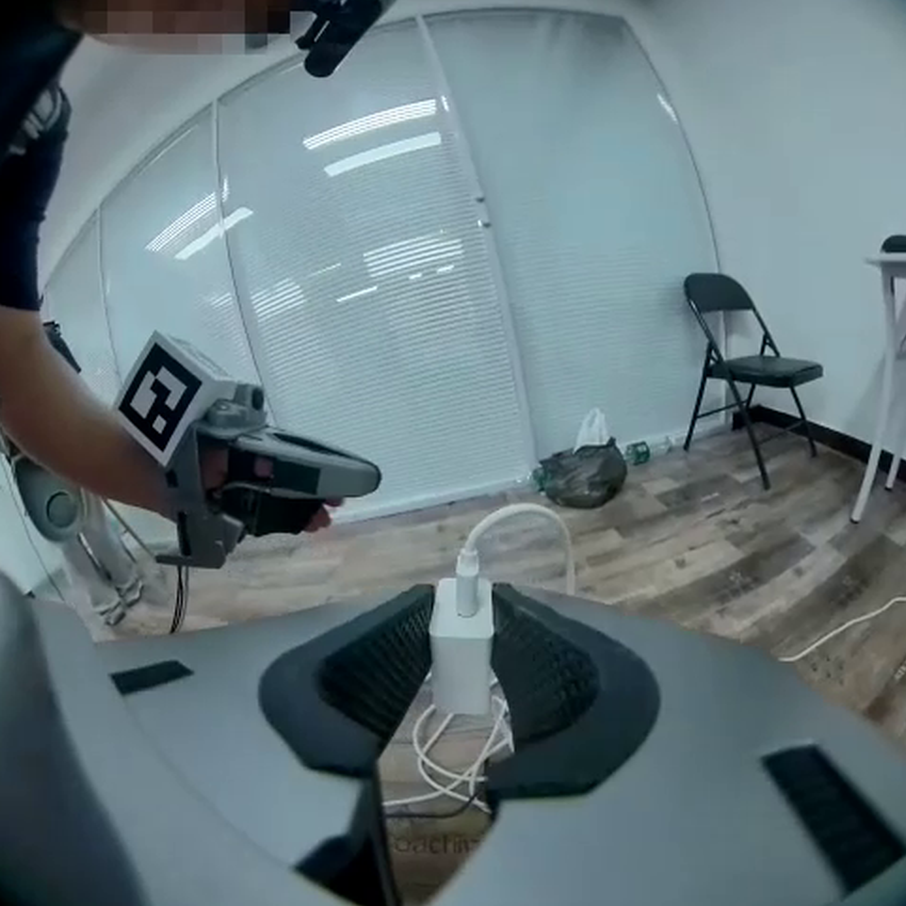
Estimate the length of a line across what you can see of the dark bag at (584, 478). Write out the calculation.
Actual size ≈ 22.3 cm
Opposite edges: (578, 451), (592, 508)
Size in the image = √((592 − 578)² + (508 − 451)²) = 59 px
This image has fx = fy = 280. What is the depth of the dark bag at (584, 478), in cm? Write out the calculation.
Depth = focal length × actual size / size in the image = 280 × 22.3 / 59 = 105.8 cm
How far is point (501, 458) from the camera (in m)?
1.29
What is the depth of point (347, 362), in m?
1.13
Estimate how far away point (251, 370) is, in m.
1.11
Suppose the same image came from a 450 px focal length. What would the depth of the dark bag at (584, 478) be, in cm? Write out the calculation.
Depth = focal length × actual size / size in the image = 450 × 22.3 / 59 = 170.1 cm
